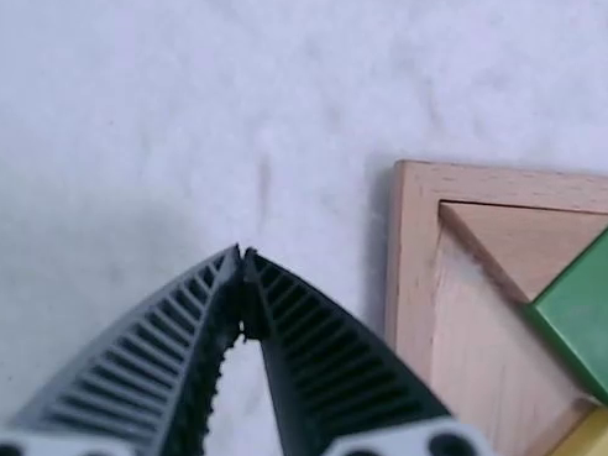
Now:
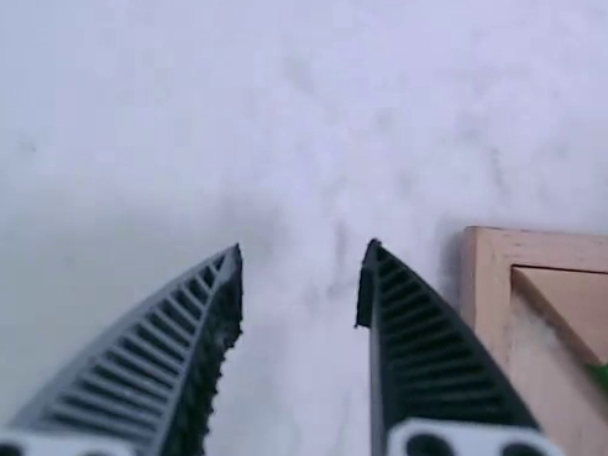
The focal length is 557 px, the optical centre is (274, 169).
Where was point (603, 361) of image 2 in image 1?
[530, 297]
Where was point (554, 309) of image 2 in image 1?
[481, 245]
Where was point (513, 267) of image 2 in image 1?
[441, 202]
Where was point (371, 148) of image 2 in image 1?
[298, 78]
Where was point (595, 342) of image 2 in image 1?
[521, 278]
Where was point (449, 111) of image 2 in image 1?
[382, 38]
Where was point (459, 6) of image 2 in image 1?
out of view
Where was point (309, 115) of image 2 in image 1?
[230, 40]
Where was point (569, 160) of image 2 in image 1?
[506, 90]
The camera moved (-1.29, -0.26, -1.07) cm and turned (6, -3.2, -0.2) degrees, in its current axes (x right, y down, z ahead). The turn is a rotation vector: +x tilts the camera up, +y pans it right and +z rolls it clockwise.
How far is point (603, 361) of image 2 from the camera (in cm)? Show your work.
Match in image 1: (530, 297)
Lens distortion: small
With the camera's turn undone = (530, 297) rotated by (-6, 3.2, 0.2) degrees = (577, 366)
Shift in x = 577 - 603 = -26 px
Pixels from centre = 577 - 274 = 303 px
Depth = (focal length × move right - pixels from centre × move ahead) / shift = (557 × (-1.29) - 303 × (-1.07)) / (-26) = (-718.53 - (-324.21)) / (-26) = -394.32 / (-26) = 15.2 cm
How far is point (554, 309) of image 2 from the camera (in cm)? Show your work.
Match in image 1: (481, 245)
Lens distortion: small
With the camera's turn undone = (481, 245) rotated by (-6, 3.2, 0.2) degrees = (522, 309)
Shift in x = 522 - 554 = -32 px
Pixels from centre = 522 - 274 = 248 px
Depth = (focal length × move right - pixels from centre × move ahead) / shift = (557 × (-1.29) - 248 × (-1.07)) / (-32) = (-718.53 - (-265.36)) / (-32) = -453.17 / (-32) = 14.2 cm
